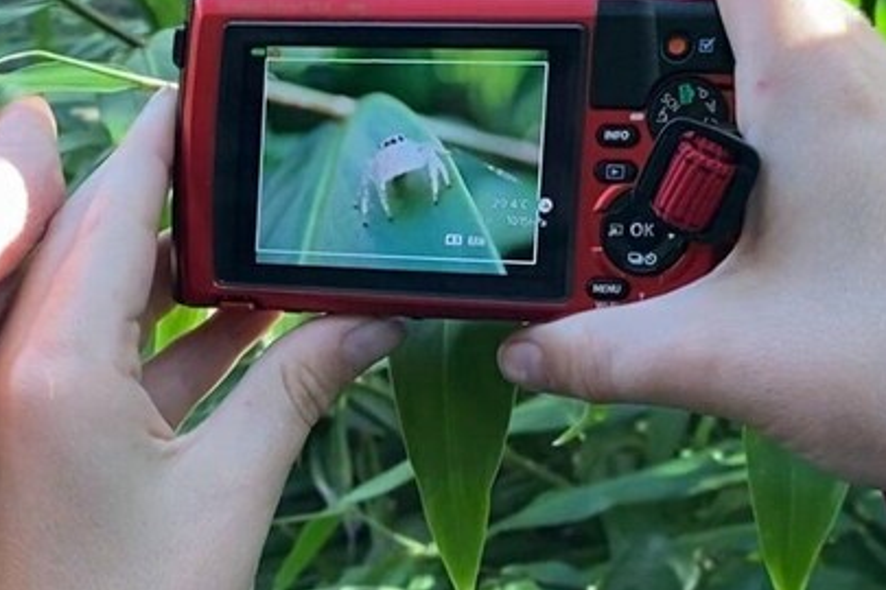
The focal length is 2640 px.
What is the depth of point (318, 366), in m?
0.563
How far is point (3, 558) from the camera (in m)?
0.538
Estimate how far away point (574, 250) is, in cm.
55.8
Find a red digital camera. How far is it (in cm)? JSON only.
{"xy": [453, 145], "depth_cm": 56.3}
